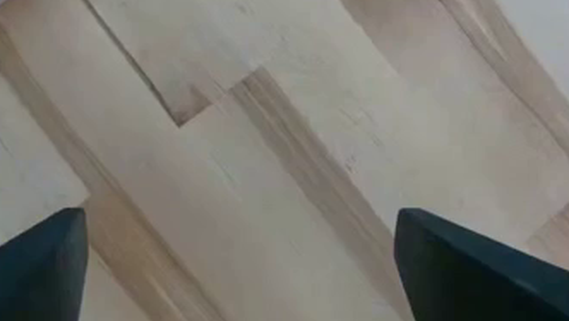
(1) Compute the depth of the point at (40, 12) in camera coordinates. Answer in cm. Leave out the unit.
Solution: 21.2
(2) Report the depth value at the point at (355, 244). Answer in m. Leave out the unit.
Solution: 0.240
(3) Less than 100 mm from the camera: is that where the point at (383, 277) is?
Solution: no
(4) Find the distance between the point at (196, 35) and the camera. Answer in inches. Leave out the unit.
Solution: 8.9
